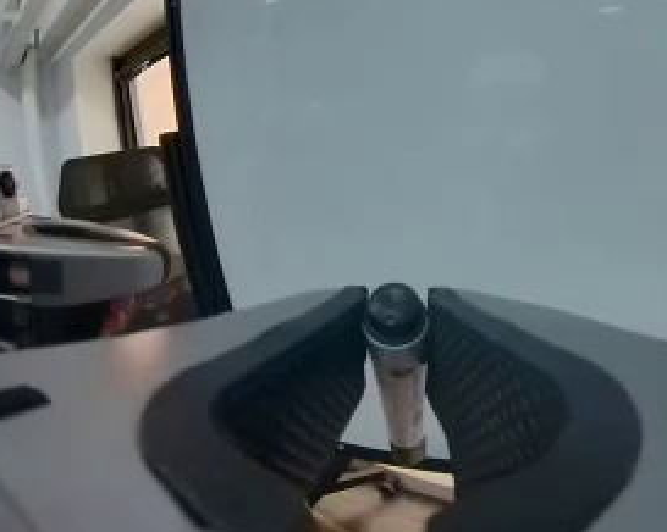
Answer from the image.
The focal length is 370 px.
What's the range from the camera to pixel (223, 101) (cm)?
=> 28.4 cm
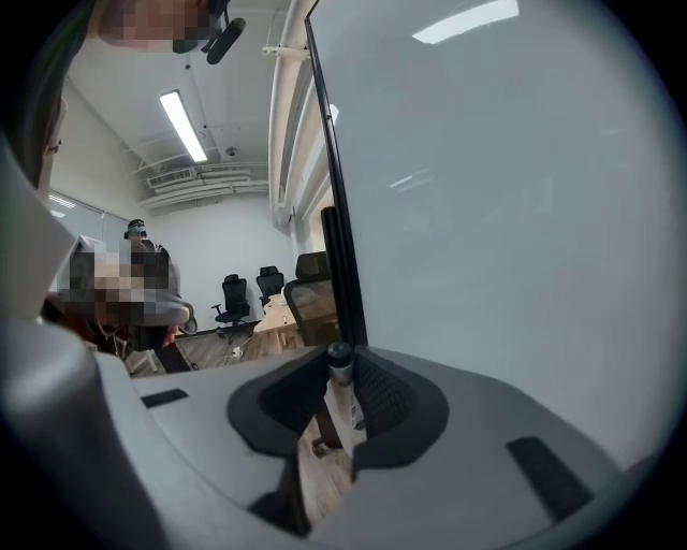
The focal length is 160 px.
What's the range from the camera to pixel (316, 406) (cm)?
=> 8.9 cm
